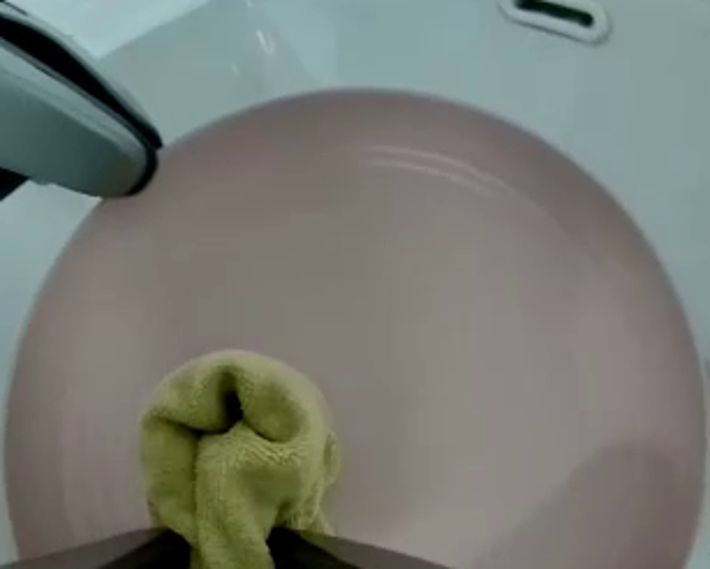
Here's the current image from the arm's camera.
Input: How far back from the lens is the bunched yellow cloth at pixel (232,466)?
[a] 5.0 centimetres
[b] 7.9 centimetres
Output: b
Input: Find the depth of pixel (211,135).
[a] 17.6 centimetres
[b] 12.5 centimetres
Output: b
Input: For pixel (100,234) and pixel (91,170), whose distance to the camera is larger?
[a] pixel (91,170)
[b] pixel (100,234)
Output: b
Input: Give me the range from the camera to pixel (197,408).
[a] 8.4 centimetres
[b] 6.0 centimetres
Output: a
Input: I'd like the distance from the camera to pixel (130,112).
[a] 11.0 centimetres
[b] 7.7 centimetres
Output: a
Input: depth from camera for pixel (142,58)
[a] 28.2 centimetres
[b] 13.7 centimetres
Output: a
Input: How far does the camera sit from pixel (276,61)?
[a] 15.2 centimetres
[b] 22.5 centimetres
[c] 33.1 centimetres
[d] 10.3 centimetres
Output: c
